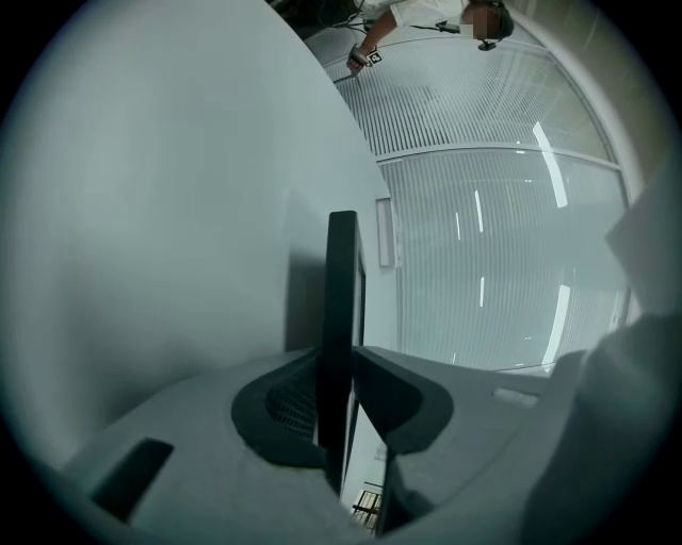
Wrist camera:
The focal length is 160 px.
Looking through the camera, pixel [465, 337] is about 60.4 centimetres away.
Pixel [420, 331] sits 69.2 centimetres from the camera.
A string stretched from pixel [420, 331] to pixel [465, 337] would measure 21.7 centimetres.
The camera depth at pixel [265, 237] is 9.3 centimetres.
The distance from the camera to pixel [297, 183] is 11.9 centimetres.
The distance from the camera to pixel [307, 278] exceeds that to pixel [286, 185] by 2.3 centimetres.
Pixel [236, 308] is at a depth of 7.4 centimetres.
